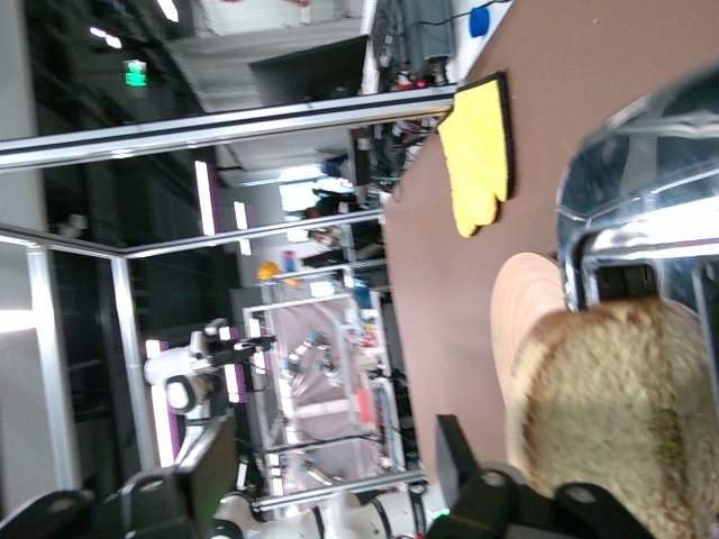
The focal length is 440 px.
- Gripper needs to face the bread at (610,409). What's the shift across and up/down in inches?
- 4.0in right, then 0.4in up.
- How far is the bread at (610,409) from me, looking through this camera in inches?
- Approx. 6.3in.
